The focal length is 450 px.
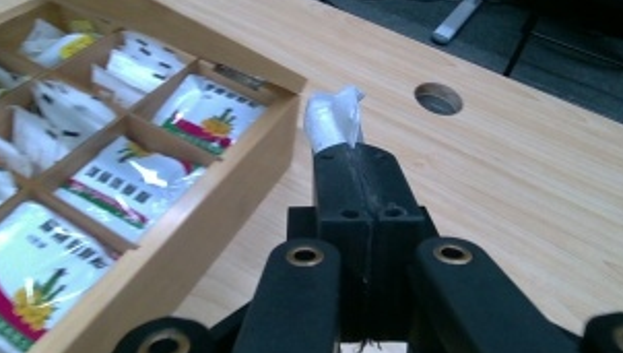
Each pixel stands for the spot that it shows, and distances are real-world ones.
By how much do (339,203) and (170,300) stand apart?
0.21 meters

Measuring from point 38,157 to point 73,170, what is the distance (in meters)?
0.02

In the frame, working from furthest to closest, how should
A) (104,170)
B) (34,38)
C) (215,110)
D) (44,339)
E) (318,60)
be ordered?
(318,60), (34,38), (215,110), (104,170), (44,339)

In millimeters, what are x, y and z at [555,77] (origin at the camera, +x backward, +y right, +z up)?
(-1711, 950, 385)

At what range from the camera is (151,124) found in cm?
27.5

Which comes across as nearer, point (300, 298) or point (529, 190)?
point (300, 298)

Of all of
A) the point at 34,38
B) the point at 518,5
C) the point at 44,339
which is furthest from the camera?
the point at 518,5

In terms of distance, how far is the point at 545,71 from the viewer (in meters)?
1.73

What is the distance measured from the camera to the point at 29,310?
0.20m

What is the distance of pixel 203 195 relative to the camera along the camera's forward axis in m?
0.24

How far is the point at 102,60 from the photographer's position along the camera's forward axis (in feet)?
1.06

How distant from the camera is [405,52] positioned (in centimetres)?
49.0

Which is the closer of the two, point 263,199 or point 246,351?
point 246,351

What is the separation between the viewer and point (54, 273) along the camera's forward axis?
21.3cm

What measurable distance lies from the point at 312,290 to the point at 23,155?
0.25 meters

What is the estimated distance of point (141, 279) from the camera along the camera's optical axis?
0.22 meters

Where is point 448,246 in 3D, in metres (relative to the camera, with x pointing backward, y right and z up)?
(-0.074, 0.022, -0.011)

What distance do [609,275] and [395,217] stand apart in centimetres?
33.6

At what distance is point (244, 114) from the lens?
29.3cm

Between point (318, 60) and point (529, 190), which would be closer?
point (529, 190)

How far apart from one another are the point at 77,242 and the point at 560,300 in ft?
1.02

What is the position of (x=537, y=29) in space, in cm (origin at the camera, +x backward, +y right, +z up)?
(-191.3, 98.8, 64.1)

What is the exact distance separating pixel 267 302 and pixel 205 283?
0.24 metres
